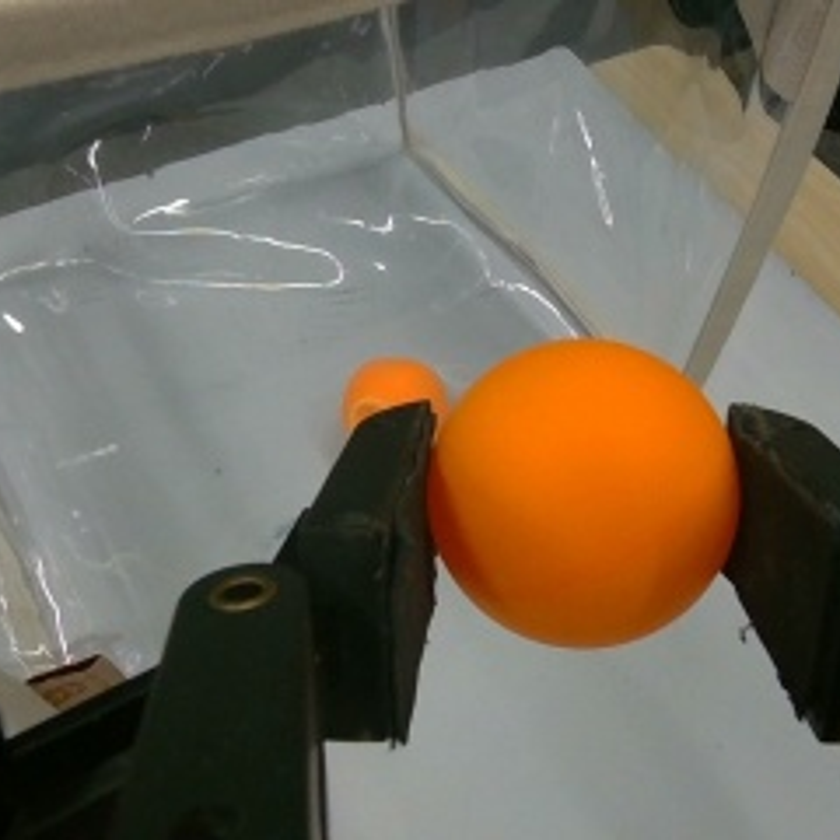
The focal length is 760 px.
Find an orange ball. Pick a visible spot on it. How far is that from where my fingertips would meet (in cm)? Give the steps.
Where the fingertips would meet: at (576, 463), depth: about 11.2 cm
Orange ball: at (582, 498), depth: about 7.9 cm
Forward = object depth - fingertip depth = 7.9 - 11.2 = -3.3 cm
Right of the fingertips: about -0.2 cm
Down from the fingertips: about 0.2 cm
Straight-line distance = sqrt(forward^2 + right^2 + down^2) = sqrt((-3.3)^2 + (-0.2)^2 + 0.2^2) = 3.3 cm
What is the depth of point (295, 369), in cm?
31.4
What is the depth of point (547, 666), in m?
0.261
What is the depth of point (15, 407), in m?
0.293
